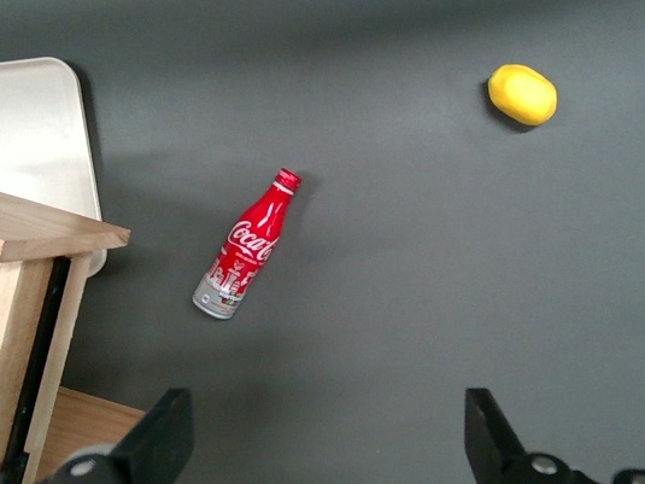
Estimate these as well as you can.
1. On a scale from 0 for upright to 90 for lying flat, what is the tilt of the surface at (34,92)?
~89°
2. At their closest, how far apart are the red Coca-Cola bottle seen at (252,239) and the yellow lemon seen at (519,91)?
~9.3 in
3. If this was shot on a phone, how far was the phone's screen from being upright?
~82°
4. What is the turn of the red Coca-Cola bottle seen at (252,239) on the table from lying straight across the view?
~58°
